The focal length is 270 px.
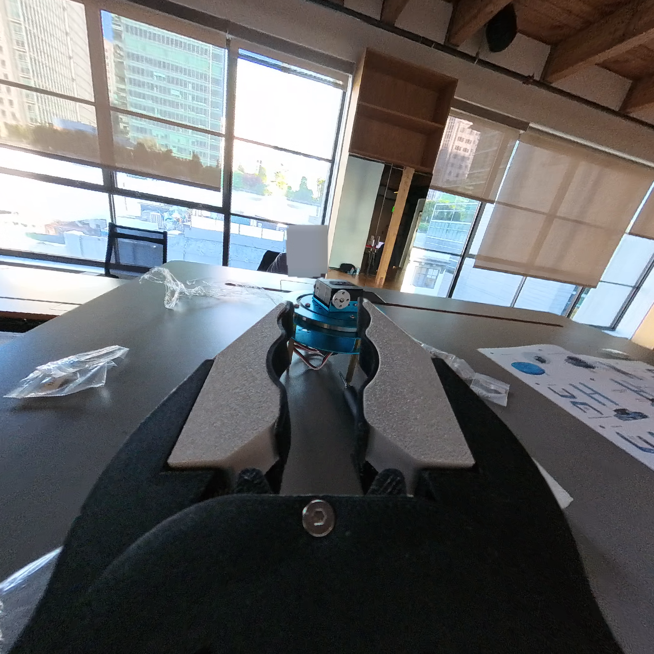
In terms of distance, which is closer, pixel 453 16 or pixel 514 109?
pixel 453 16

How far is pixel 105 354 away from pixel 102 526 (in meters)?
0.27

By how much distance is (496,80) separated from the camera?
2930 millimetres

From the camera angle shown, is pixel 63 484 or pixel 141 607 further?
pixel 63 484

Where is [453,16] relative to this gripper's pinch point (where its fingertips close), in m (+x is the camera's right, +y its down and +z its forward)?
(1.233, -2.998, 2.513)

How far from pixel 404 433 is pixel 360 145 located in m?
3.54

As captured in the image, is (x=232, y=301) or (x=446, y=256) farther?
(x=446, y=256)

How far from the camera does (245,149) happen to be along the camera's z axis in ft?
10.16

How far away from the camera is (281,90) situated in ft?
9.62

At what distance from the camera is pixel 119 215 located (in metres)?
3.15

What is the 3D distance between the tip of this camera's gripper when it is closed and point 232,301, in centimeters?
37.3

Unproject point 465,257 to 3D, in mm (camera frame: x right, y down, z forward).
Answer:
(2051, -1027, 4064)

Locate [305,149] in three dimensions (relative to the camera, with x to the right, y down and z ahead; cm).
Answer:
(-25.6, -206.9, 319.6)

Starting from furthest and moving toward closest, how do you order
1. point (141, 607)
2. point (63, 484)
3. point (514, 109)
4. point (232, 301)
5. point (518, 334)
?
point (514, 109)
point (518, 334)
point (232, 301)
point (63, 484)
point (141, 607)

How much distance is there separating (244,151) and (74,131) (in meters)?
1.66

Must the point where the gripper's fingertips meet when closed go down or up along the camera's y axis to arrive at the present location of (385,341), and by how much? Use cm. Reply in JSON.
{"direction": "down", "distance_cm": 2.0}

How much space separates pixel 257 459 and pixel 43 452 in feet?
0.64

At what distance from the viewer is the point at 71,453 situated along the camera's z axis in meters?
0.17

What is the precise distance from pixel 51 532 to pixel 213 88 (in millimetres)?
3864

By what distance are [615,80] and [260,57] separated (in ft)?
13.23

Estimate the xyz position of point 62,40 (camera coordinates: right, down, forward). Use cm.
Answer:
(-243.2, -262.9, 252.0)

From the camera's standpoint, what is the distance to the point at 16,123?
2.68 metres

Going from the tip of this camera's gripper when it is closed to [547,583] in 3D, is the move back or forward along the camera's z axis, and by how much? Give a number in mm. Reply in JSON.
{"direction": "back", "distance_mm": 107}

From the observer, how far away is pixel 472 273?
13.852 feet

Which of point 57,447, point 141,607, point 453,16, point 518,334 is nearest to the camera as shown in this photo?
point 141,607

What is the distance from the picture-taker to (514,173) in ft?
11.55

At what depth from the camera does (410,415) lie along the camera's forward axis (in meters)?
0.07
